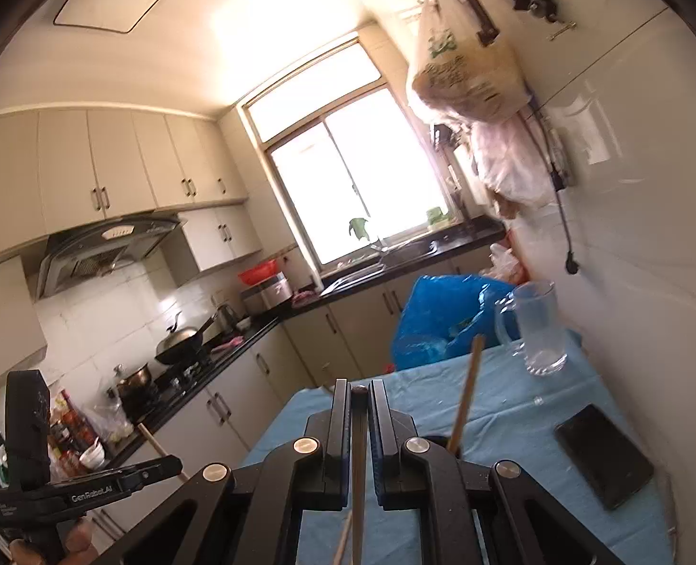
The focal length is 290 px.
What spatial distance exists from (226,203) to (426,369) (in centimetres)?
198.1

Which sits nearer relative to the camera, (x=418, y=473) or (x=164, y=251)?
(x=418, y=473)

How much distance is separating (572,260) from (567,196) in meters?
0.172

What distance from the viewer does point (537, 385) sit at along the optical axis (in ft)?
1.285

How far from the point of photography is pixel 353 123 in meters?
1.992

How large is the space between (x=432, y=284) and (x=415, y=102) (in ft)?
1.706

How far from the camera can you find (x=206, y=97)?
1793mm

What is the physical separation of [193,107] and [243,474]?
8.510 feet

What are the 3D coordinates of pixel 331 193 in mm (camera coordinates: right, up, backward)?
(-130, 699, -2208)

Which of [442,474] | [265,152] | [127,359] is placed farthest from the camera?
[265,152]

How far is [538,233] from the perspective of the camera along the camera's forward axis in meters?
0.803

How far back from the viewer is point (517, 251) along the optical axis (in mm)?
1187

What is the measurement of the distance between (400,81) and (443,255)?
137.9 centimetres

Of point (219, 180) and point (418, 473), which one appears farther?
point (219, 180)

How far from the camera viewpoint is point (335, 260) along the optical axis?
2.334 meters

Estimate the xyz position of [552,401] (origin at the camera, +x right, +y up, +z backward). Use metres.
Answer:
(0.314, -0.174, -0.340)

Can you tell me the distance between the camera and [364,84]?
1.874m

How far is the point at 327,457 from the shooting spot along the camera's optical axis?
7.2 cm

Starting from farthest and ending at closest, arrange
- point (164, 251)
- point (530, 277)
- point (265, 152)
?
1. point (265, 152)
2. point (164, 251)
3. point (530, 277)

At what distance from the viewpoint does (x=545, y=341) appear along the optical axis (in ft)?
1.313

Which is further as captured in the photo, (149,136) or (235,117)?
(235,117)

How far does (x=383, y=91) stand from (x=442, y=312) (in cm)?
183.5

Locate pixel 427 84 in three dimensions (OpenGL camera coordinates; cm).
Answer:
(15.1, 39.5, -46.7)
